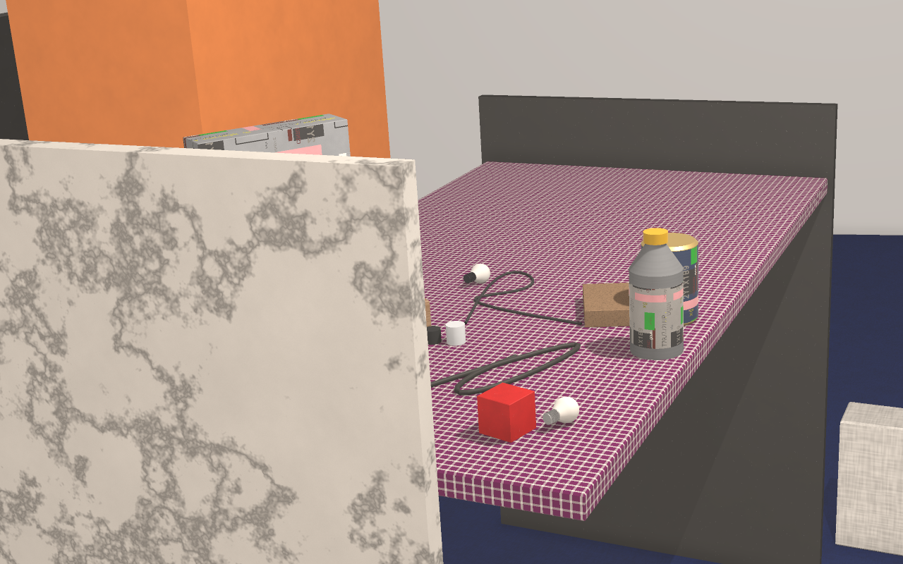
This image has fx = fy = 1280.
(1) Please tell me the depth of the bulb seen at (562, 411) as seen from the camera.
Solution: 4.6 ft.
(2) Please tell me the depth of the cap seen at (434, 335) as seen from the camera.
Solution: 5.5 ft.
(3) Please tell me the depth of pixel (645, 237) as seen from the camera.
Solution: 5.1 ft.
